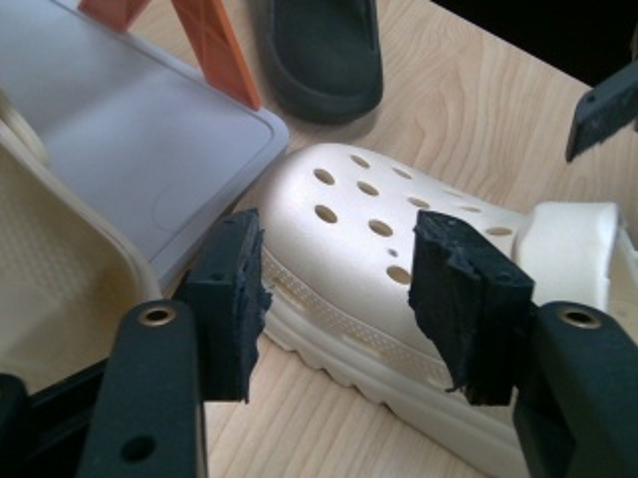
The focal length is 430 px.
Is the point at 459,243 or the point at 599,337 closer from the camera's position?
the point at 599,337

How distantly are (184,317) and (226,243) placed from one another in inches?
0.89

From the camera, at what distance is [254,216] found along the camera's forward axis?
10.6 centimetres

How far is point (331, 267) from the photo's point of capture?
17.1 centimetres

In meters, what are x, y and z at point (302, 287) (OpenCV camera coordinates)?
(-0.007, 0.020, 0.180)

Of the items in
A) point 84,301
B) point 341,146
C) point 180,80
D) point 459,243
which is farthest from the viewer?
point 180,80

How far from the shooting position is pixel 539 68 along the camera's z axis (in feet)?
1.410

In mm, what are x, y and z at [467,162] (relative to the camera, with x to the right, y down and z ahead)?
(107, -55, 318)

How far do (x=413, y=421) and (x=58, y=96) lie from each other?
0.832 feet

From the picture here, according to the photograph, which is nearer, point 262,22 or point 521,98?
point 262,22

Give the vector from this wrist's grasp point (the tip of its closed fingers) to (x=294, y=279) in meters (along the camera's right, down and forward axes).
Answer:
(-0.014, 0.015, 0.068)

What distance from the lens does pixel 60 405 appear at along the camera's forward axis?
0.210ft

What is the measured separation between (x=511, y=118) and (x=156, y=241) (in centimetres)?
30.5

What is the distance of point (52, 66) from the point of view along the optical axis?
0.249 meters

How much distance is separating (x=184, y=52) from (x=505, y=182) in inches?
9.74

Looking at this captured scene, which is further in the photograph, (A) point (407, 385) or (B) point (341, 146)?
(B) point (341, 146)

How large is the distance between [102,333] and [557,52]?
70.1 centimetres

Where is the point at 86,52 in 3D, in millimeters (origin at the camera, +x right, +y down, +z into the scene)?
(-147, -118, 264)

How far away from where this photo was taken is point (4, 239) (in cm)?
14.5

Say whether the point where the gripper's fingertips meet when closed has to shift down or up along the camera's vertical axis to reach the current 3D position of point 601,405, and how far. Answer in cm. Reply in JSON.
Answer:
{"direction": "down", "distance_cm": 1.9}

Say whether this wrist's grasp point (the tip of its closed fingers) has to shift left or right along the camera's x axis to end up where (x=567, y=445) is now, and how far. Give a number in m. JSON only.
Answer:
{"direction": "right", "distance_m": 0.035}

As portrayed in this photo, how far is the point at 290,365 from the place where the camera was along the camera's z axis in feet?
0.650

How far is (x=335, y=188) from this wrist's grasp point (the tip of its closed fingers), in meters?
0.079

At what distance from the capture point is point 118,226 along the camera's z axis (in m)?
0.203

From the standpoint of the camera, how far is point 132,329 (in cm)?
6.7

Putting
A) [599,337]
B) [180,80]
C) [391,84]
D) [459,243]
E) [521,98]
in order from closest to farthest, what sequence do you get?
[599,337] → [459,243] → [180,80] → [391,84] → [521,98]

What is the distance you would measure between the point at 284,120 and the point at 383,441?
202 millimetres
